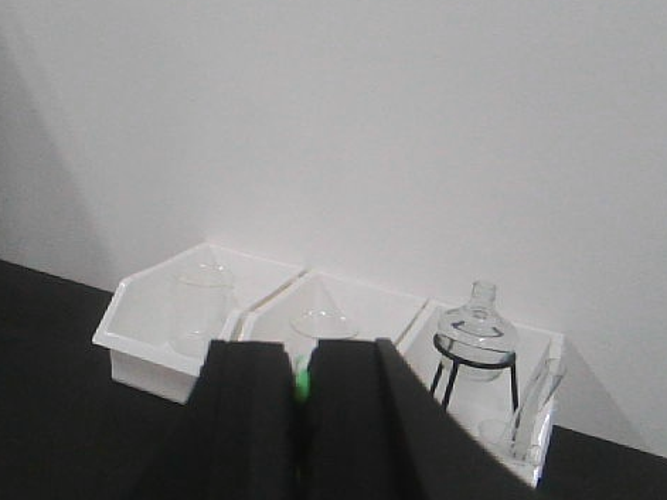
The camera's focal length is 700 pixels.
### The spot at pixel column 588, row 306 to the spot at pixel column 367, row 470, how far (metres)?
roughly 0.765 m

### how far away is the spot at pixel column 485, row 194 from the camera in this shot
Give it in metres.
roughly 0.810 m

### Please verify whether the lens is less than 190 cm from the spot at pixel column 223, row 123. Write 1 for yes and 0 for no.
1

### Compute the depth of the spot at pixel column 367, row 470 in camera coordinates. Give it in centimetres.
roughly 9.0 cm

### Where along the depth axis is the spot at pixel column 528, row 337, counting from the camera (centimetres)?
roughly 80.9 cm

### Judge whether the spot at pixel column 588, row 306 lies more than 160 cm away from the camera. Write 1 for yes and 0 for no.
0

